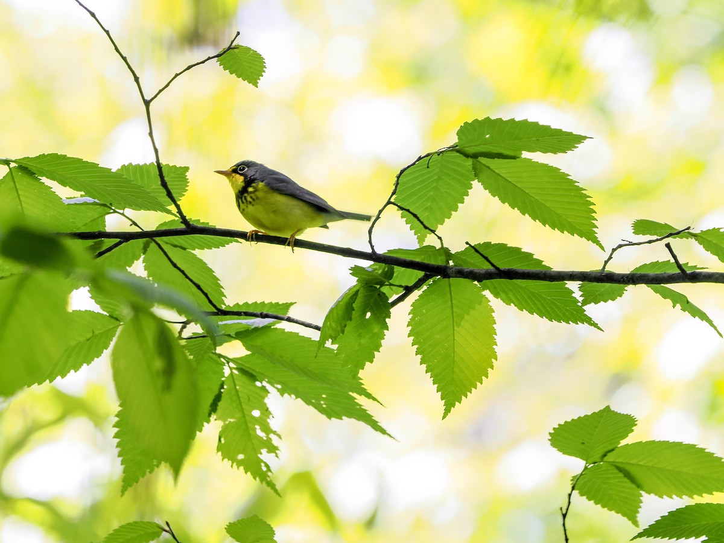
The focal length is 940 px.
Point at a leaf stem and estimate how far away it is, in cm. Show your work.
Location: (194, 66)
Edges: (147, 101), (239, 32)
Size in the image = √((239 - 147)² + (101 - 32)²) = 115 px
Physical size ≈ 10.5 cm
Depth = focal length · physical size / size in the image = 940 · 10.5 / 115 = 85.8 cm
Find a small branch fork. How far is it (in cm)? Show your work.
Location: (647, 243)
Edges: (604, 260), (691, 228)
Size in the image = √((691 - 604)² + (260 - 228)²) = 93 px
Physical size ≈ 7.9 cm
Depth = focal length · physical size / size in the image = 940 · 7.9 / 93 = 79.8 cm
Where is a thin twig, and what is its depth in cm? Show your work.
Location: (265, 316)
Edges: (204, 312), (320, 326)
Size in the image = √((320 - 204)² + (326 - 312)²) = 117 px
Physical size ≈ 10.1 cm
Depth = focal length · physical size / size in the image = 940 · 10.1 / 117 = 81.1 cm
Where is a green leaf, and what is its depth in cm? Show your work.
Location: (155, 388)
Edges: (137, 314), (177, 475)
Size in the image = √((177 - 137)² + (475 - 314)²) = 166 px
Physical size ≈ 8.8 cm
Depth = focal length · physical size / size in the image = 940 · 8.8 / 166 = 49.8 cm
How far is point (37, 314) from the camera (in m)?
0.50
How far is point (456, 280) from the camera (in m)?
0.81
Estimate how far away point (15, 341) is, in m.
0.50
